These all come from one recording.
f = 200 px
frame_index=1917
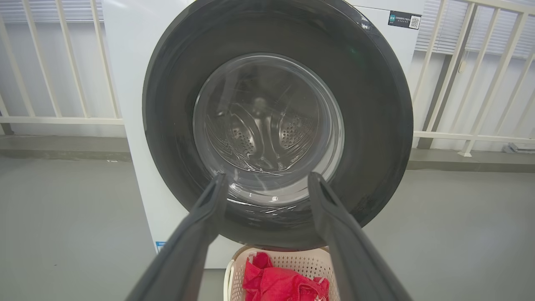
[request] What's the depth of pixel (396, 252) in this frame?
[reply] 814mm.
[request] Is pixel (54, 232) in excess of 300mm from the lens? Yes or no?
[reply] Yes.
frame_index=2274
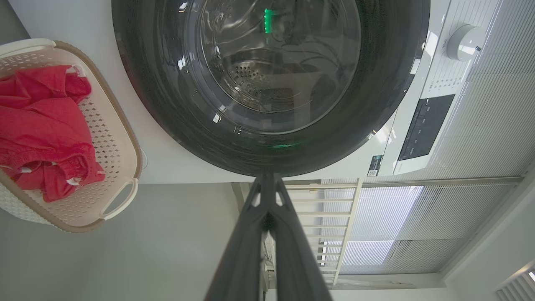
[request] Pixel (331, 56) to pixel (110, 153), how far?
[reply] It's about 550mm.
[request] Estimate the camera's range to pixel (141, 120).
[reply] The camera is 462mm from pixel (141, 120).
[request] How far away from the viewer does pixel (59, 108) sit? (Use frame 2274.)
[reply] Depth: 334mm.
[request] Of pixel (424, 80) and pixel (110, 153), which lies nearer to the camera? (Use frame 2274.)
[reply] Going with pixel (424, 80).
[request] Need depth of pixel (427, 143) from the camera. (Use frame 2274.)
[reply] Maybe 431mm.
